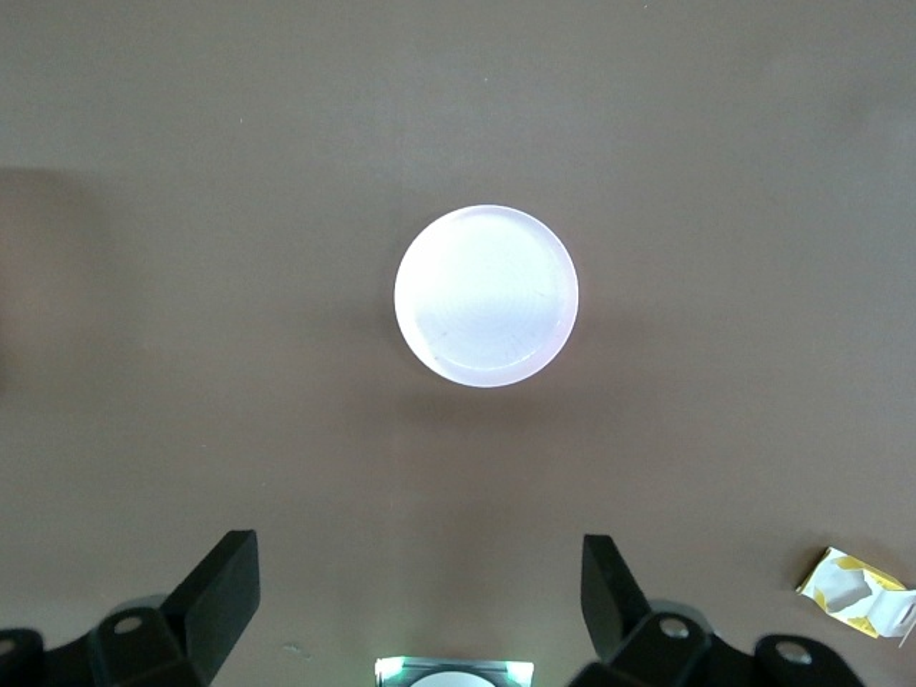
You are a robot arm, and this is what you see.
<question>Would you say the plate at [484, 285] is left or right of the gripper? Return JSON.</question>
<answer>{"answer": "right"}</answer>
<question>Tell me how much farther the gripper must advance to line up with the plate at [484, 285]. (in centimetres) Return JSON.</question>
<answer>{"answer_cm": 40.8}</answer>
<question>How big a vertical shift, in the gripper's own frame, aims the gripper at the plate at [484, 285]? (in centimetres) Return JSON. Positive means down.</question>
<answer>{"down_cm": -7.4}</answer>
